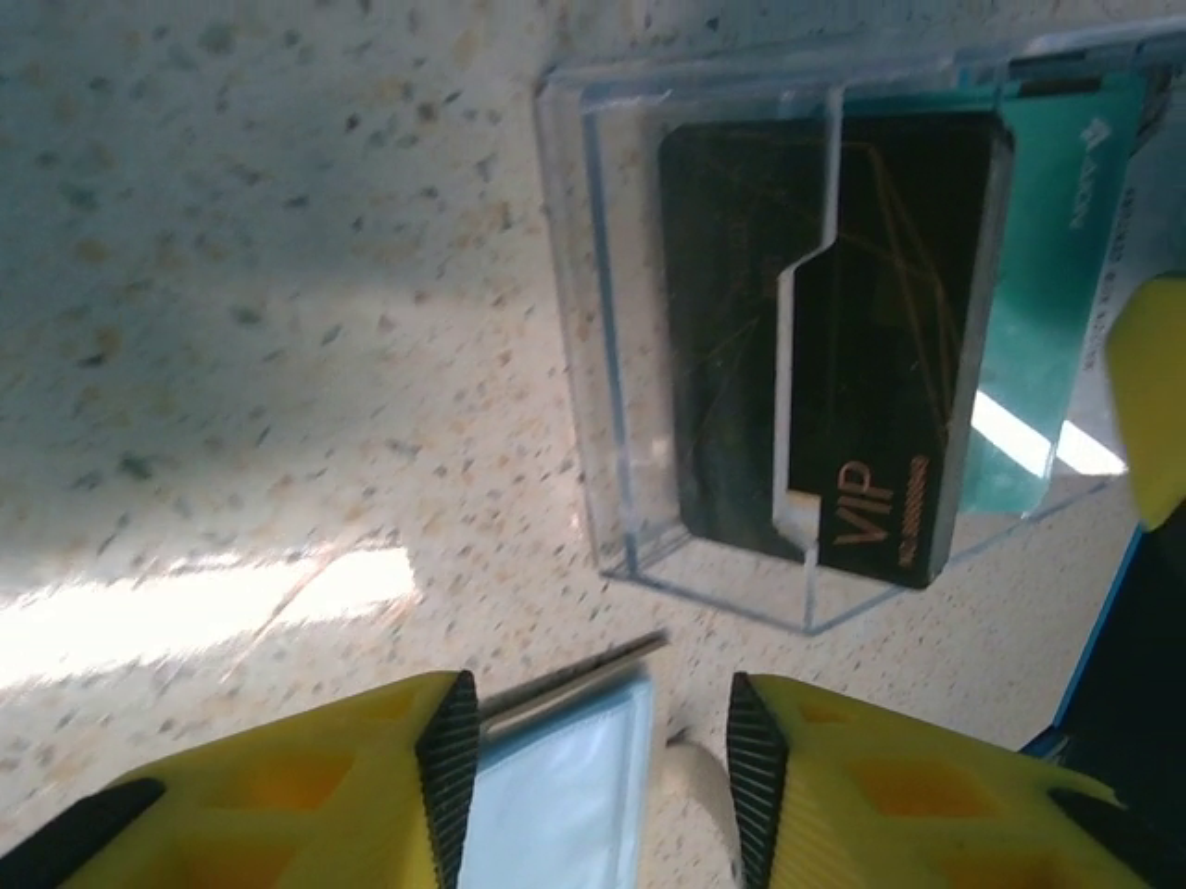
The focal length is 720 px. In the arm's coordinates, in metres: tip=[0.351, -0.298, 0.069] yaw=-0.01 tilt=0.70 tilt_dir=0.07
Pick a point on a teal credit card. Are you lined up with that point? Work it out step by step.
Teal credit card: pixel (1072, 128)
Going straight down, the gripper lands at: (410, 534)
Offset right in the picture ~ 0.101 m
Offset up in the picture ~ 0.068 m
Picture right, in the arm's axes = (cos(yaw), sin(yaw)) = (cos(-0.01), sin(-0.01)) = (1.000, -0.010)
Picture up, in the arm's axes = (-sin(yaw), cos(yaw)) = (0.010, 1.000)
Move = offset right * picture right + offset up * picture up = 0.101 * (1.000, -0.010) + 0.068 * (0.010, 1.000) = (0.102, 0.067) m
New position = tip + move = (0.351, -0.298) + (0.102, 0.067) = (0.453, -0.231) m
Distance to move = sqrt(0.102**2 + 0.067**2) = 0.122 m
Lined up (within 0.02 m)? 0.122 >= 0.02, so no
